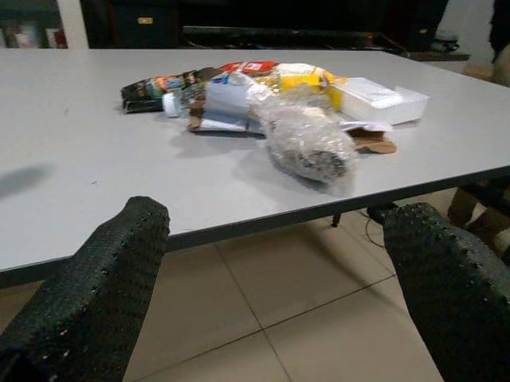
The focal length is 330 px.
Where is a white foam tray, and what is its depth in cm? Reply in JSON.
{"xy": [381, 97], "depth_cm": 46.4}
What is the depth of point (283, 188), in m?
0.303
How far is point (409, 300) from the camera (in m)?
0.088
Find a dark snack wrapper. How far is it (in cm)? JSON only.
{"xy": [154, 85], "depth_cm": 42.8}
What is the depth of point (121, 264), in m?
0.069
